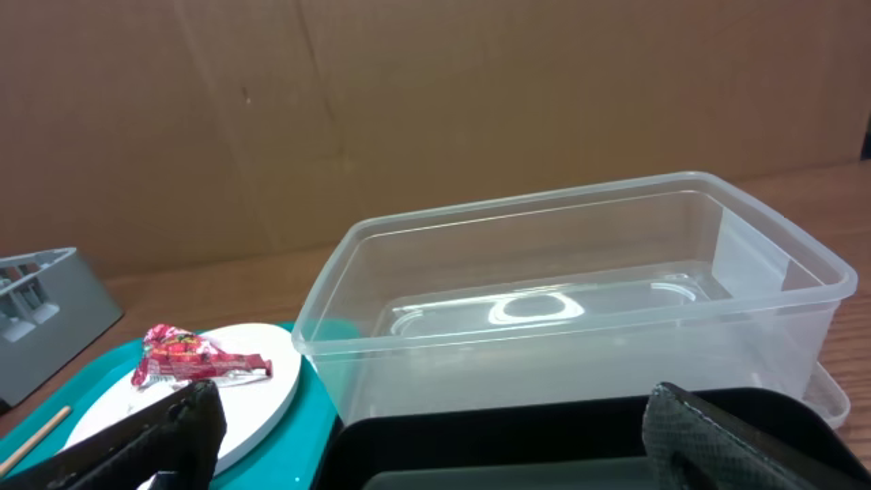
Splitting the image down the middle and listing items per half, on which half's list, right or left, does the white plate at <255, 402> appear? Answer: Left
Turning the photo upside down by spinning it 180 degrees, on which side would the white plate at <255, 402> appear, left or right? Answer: Right
